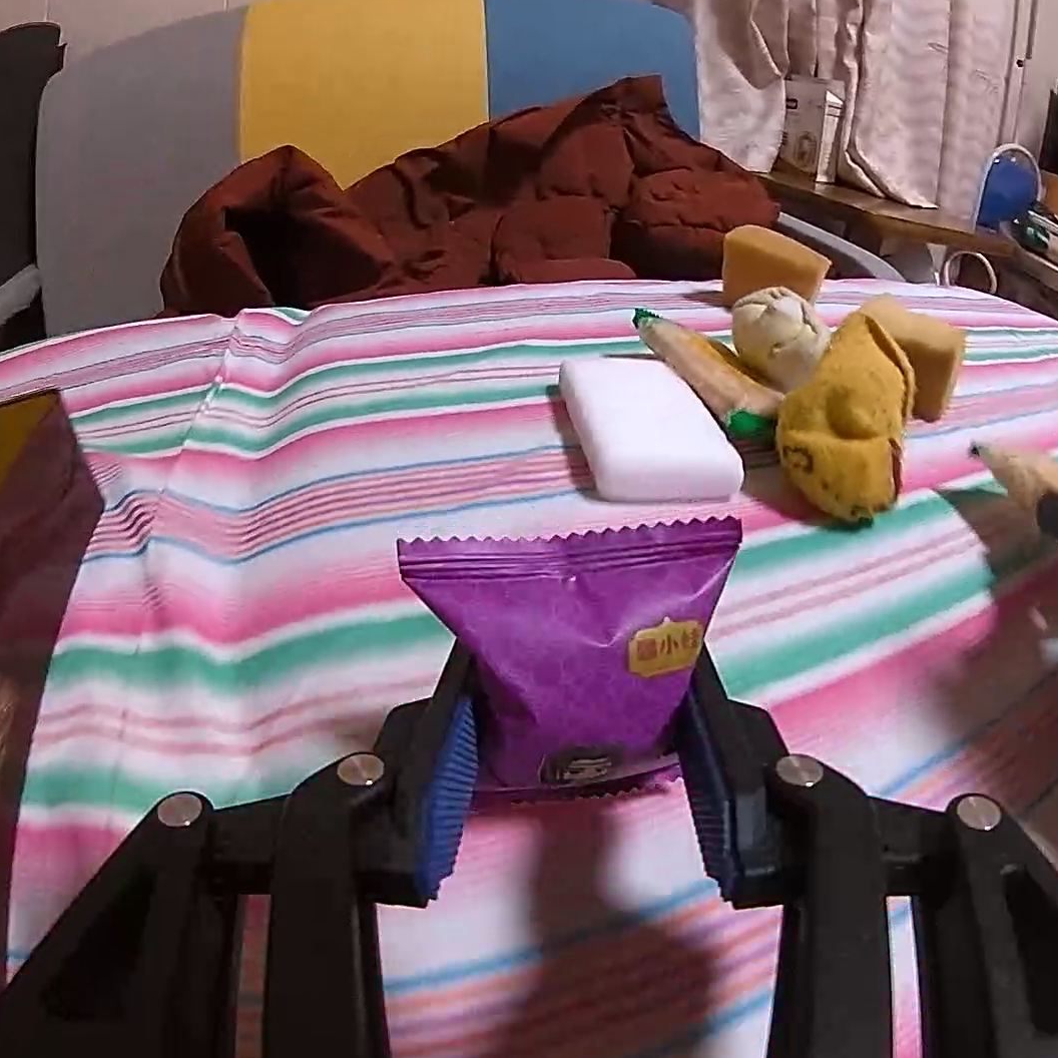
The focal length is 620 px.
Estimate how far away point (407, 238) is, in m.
0.764
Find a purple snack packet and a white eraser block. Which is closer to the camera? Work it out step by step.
Purple snack packet: at (580, 641), depth ≈ 9.1 cm
White eraser block: at (650, 430), depth ≈ 24.0 cm
Comparison: 9.1 < 24.0
Closer to the camera: purple snack packet
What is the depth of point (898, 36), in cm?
96.6
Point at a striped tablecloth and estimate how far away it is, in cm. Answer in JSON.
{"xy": [240, 590], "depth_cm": 18.4}
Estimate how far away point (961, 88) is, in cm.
108.2
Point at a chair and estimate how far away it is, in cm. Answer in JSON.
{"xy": [360, 80], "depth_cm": 71.1}
